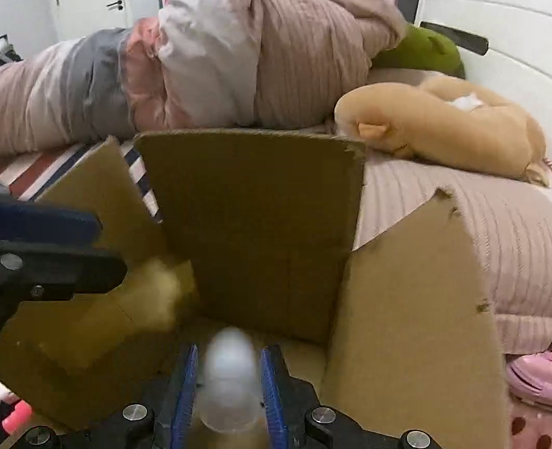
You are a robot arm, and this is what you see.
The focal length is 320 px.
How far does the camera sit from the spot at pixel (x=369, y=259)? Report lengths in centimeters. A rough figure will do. about 16 centimeters
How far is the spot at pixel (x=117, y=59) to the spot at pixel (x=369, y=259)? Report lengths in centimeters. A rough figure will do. about 58 centimeters
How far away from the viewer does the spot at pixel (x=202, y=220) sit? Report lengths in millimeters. about 201 millimeters
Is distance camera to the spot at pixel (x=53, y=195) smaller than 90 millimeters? no
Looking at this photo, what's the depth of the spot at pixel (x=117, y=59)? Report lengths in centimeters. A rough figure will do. about 50 centimeters
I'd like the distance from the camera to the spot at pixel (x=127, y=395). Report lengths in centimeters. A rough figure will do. about 18 centimeters
